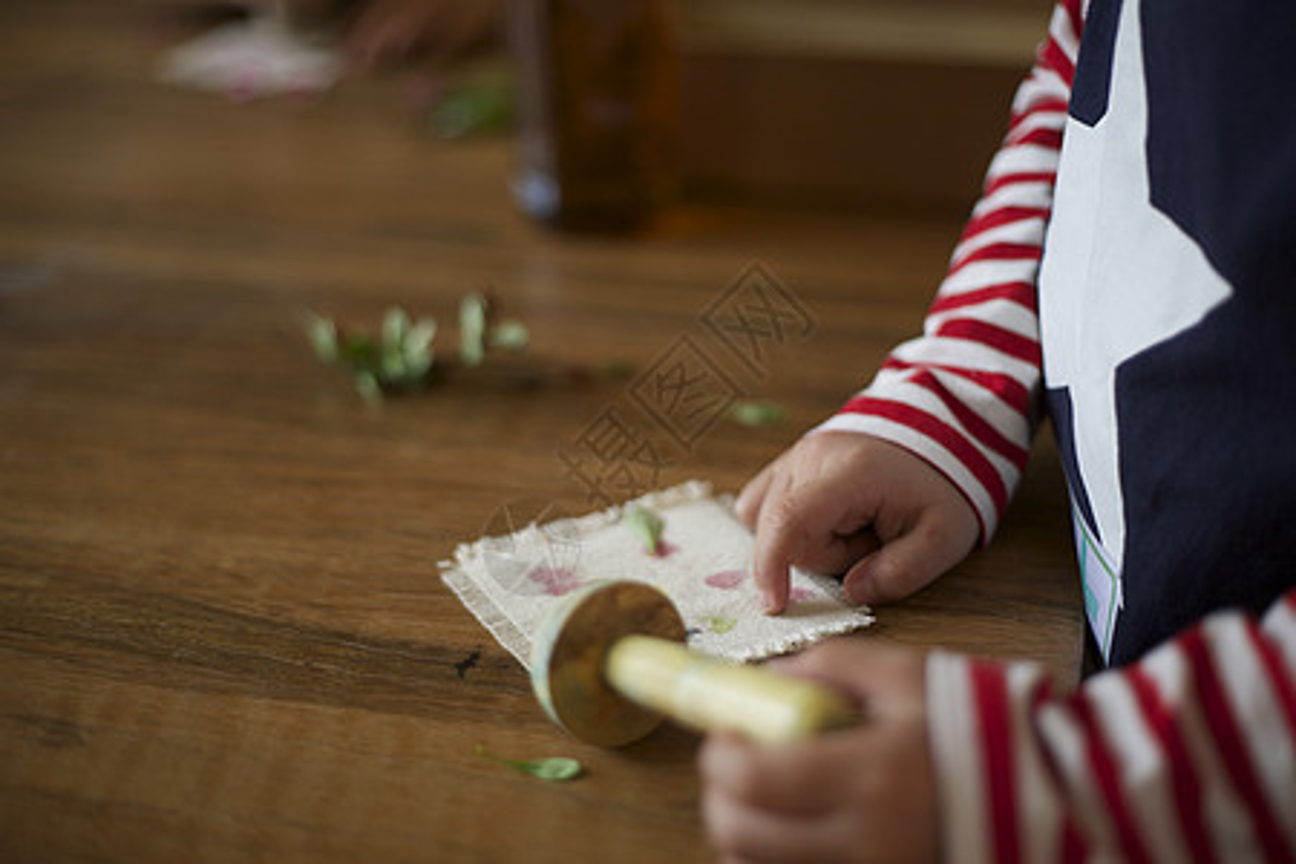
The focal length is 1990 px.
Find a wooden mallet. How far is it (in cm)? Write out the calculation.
Position in the image: (660, 675)
Edge pixels: (534, 643), (856, 721)
Apparent size = sqrt((856 - 534)^2 + (721 - 643)^2) = 331 px
Real size ≈ 9.8 cm
Depth = focal length * real size / apparent size = 1990 * 9.8 / 331 = 58.9 cm
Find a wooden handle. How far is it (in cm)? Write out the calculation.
Position in the image: (721, 692)
Edge pixels: (606, 663), (856, 721)
Apparent size = sqrt((856 - 606)^2 + (721 - 663)^2) = 257 px
Real size ≈ 7.1 cm
Depth = focal length * real size / apparent size = 1990 * 7.1 / 257 = 55.0 cm
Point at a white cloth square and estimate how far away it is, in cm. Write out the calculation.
Position in the image: (678, 568)
Edge pixels: (442, 563), (868, 614)
Apparent size = sqrt((868 - 442)^2 + (614 - 563)^2) = 429 px
Real size ≈ 15.0 cm
Depth = focal length * real size / apparent size = 1990 * 15.0 / 429 = 69.6 cm
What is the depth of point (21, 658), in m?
0.669
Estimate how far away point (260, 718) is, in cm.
63.6
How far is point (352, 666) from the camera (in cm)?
65.7
